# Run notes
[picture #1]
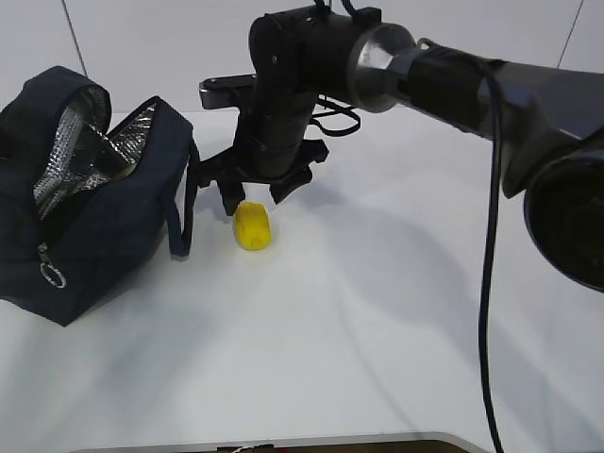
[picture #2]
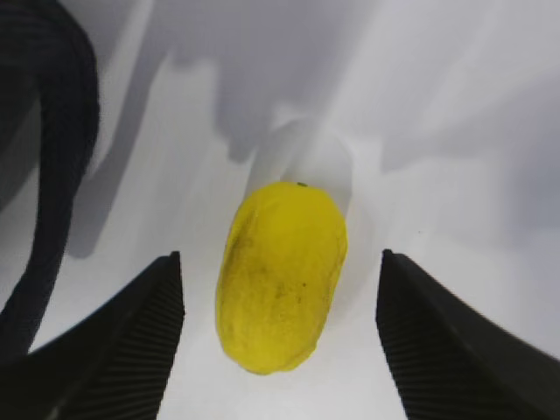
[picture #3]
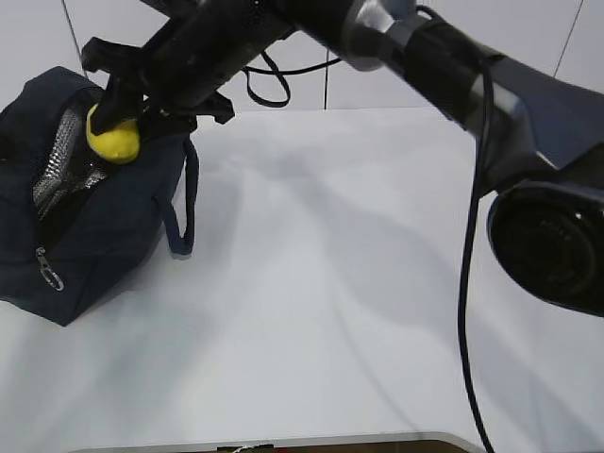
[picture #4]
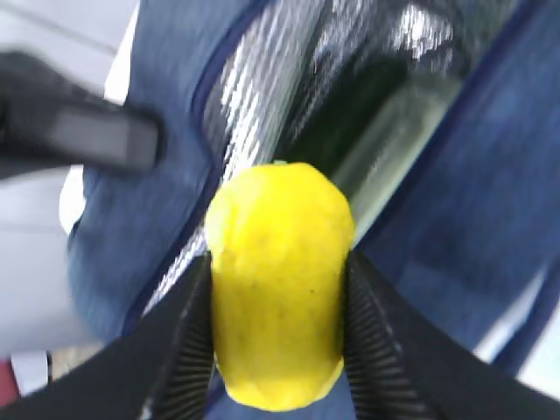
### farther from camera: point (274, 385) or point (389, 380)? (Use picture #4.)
Seen from the camera, of point (274, 385) and point (389, 380) the further one is point (274, 385).

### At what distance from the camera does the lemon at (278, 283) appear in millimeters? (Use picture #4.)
The distance between the lens and the lemon at (278, 283) is 105 millimetres.

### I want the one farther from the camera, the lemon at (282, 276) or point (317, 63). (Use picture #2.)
Comparing how far the lemon at (282, 276) and point (317, 63) are from the camera, the farther is point (317, 63).

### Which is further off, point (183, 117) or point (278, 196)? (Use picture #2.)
Between point (183, 117) and point (278, 196), the object deeper in the scene is point (183, 117).

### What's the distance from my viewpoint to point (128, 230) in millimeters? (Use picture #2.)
The distance from the camera to point (128, 230) comes out to 185 millimetres.

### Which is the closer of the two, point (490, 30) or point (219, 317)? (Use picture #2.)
Between point (490, 30) and point (219, 317), the lens is nearest to point (219, 317).

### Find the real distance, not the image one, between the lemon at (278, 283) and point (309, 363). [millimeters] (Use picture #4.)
Taking depth into account, the lemon at (278, 283) and point (309, 363) are 21 millimetres apart.

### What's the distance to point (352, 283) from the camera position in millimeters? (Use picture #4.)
The distance from the camera to point (352, 283) is 104 millimetres.

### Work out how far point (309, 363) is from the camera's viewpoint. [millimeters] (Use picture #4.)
The image puts point (309, 363) at a depth of 106 millimetres.

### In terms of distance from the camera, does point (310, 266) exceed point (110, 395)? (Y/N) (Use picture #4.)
Y

